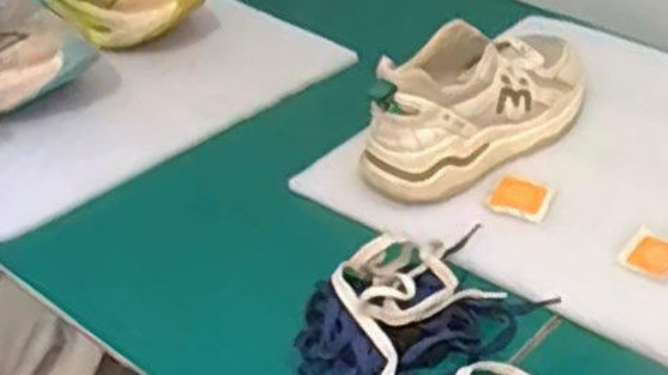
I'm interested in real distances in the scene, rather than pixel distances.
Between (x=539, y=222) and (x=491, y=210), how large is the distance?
0.126 ft

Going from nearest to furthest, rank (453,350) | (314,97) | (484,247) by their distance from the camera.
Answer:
(453,350), (484,247), (314,97)

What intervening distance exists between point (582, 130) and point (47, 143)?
1.538ft

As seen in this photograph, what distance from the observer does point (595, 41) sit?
0.920m

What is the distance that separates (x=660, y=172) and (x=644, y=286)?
0.476ft

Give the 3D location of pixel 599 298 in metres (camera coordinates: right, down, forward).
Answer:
(0.184, 0.076, 0.616)

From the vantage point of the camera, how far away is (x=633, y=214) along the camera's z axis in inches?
27.05

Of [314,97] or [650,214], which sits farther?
[314,97]

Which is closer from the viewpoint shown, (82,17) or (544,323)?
(544,323)

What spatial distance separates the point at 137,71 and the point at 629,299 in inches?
20.35

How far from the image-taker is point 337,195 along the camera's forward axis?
0.757 meters

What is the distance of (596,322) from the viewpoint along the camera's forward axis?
603 millimetres

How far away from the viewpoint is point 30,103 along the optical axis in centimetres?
85.5

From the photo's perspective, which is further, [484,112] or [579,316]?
[484,112]

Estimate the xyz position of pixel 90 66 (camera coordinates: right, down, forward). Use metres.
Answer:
(-0.211, -0.105, 0.877)

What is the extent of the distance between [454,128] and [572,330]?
18.7cm

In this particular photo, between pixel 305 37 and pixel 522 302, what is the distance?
0.440 meters

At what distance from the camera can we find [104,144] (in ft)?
2.888

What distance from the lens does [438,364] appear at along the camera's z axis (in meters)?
0.580

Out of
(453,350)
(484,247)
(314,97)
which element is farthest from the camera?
(314,97)

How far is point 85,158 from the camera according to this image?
34.43 inches

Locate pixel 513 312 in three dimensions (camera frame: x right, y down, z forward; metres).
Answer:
(0.122, 0.085, 0.611)

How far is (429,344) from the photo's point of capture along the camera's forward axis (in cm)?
58.5
